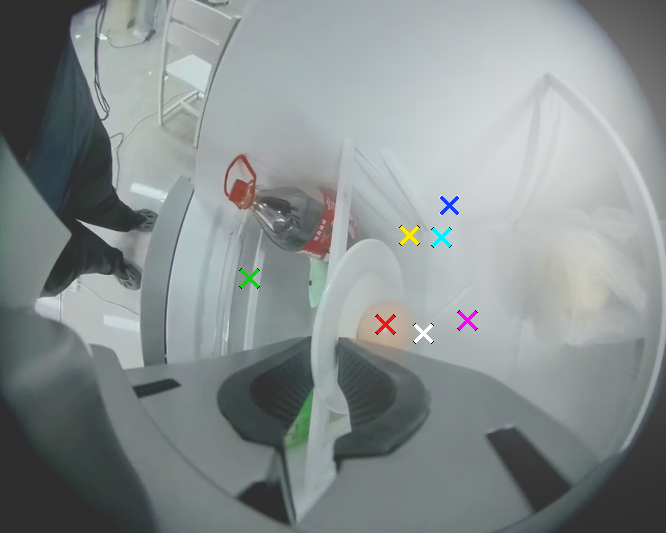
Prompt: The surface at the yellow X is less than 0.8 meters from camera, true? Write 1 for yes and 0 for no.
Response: 1

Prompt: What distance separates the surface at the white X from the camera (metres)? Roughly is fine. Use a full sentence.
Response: Measured from the camera, the surface at the white X is 0.29 meters away.

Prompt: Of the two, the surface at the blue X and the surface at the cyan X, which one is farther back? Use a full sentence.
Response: Measured from the camera, the farther of the surface at the blue X and the surface at the cyan X is the surface at the cyan X.

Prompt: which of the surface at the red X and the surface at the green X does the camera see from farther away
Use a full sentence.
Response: Comparing the surface at the green X and the surface at the red X, the more distant object is the surface at the green X.

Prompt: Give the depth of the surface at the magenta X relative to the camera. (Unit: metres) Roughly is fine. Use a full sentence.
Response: Judging by eye, the surface at the magenta X is 0.24 meters from the camera.

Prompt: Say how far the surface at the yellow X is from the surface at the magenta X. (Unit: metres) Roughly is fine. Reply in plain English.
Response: Straight-line distance, the surface at the yellow X to the surface at the magenta X: 0.22 meters.

